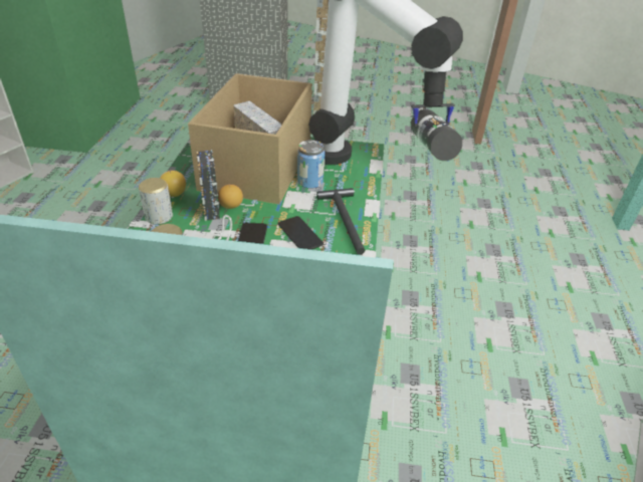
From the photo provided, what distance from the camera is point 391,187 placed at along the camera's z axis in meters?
2.805

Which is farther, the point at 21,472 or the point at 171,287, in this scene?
the point at 21,472

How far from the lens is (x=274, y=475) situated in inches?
46.58

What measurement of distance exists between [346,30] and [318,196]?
0.473 metres

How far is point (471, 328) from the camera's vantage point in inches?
80.37

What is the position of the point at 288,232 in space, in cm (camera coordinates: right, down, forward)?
(-8.9, -2.3, 142.9)

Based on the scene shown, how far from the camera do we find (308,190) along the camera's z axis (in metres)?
1.609

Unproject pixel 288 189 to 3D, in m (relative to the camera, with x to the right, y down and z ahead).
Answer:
(-0.100, -0.158, 1.609)

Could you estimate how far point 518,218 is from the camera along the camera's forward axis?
8.621 ft

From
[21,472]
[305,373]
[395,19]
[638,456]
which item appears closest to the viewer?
[305,373]

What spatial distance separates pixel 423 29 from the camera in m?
1.382

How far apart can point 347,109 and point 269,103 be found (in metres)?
0.271

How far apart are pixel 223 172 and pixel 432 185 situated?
1589 mm

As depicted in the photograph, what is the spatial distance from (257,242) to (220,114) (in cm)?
49.0

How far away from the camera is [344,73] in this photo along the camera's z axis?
61.55 inches

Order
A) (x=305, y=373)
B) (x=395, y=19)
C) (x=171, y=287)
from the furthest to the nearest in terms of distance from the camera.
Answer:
(x=395, y=19)
(x=305, y=373)
(x=171, y=287)

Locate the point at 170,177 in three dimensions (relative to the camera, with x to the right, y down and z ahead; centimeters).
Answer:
(-43.4, -18.3, 150.8)

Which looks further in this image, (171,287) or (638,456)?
(638,456)

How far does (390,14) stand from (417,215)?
1.335 meters

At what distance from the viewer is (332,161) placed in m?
1.716

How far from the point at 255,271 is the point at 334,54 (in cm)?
94.6

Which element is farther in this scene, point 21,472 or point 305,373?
point 21,472

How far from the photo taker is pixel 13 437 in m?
1.622
